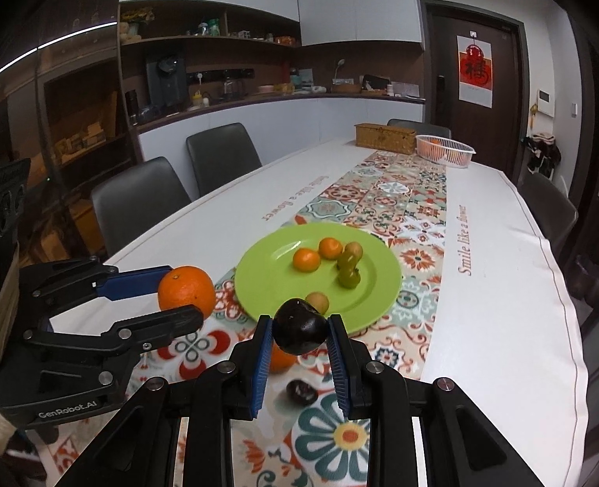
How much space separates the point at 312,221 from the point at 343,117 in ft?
5.614

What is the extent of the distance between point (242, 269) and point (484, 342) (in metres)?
0.328

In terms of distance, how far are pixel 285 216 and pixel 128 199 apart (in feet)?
2.166

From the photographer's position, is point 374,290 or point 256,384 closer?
point 256,384

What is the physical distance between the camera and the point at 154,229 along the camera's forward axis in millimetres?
486

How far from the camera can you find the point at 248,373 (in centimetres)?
7.3

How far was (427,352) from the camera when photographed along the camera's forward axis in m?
0.212

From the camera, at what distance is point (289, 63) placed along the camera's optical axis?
1916 millimetres

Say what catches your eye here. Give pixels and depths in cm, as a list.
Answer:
- dark fruit (299, 333): 10.3 cm

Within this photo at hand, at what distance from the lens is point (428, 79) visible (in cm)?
145.8

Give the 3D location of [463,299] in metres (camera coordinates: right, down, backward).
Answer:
(0.219, 0.071, -0.263)

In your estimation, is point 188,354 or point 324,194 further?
point 324,194

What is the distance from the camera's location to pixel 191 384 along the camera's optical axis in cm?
6.8

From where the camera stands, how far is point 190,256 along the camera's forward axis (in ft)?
1.282

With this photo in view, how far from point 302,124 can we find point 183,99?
0.894 m

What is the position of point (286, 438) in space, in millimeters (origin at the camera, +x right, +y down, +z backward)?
(-11, 166, -156)

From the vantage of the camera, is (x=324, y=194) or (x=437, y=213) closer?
(x=437, y=213)

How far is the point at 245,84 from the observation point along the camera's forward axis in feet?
4.976
